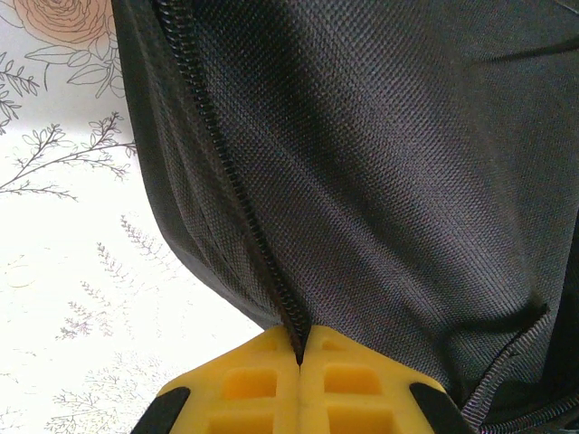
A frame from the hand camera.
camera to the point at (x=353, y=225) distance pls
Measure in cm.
9.7 centimetres.
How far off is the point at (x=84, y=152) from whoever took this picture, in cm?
16.9 centimetres.
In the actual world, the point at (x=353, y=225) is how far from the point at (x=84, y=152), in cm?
14.1 centimetres.
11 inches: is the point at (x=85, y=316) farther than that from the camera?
No.
